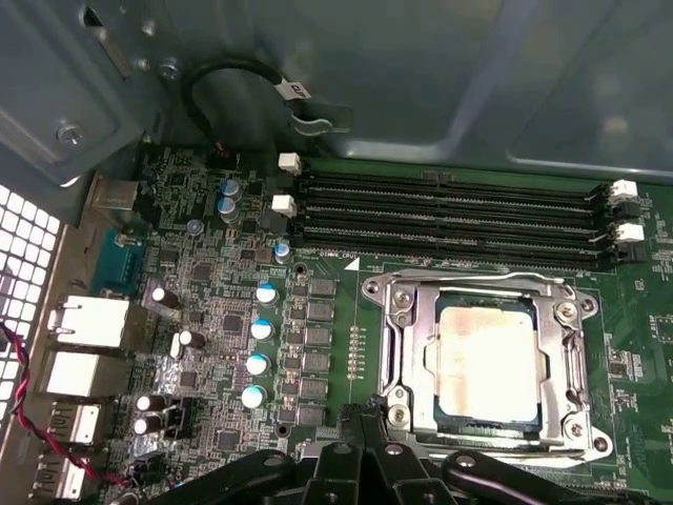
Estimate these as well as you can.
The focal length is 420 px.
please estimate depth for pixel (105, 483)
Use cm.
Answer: roughly 15.5cm
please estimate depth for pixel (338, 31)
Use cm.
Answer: roughly 13.5cm
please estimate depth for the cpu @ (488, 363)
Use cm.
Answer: roughly 16.7cm
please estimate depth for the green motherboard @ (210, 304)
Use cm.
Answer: roughly 18.0cm
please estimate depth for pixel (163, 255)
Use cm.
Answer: roughly 18.6cm
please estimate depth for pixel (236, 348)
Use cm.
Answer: roughly 17.5cm
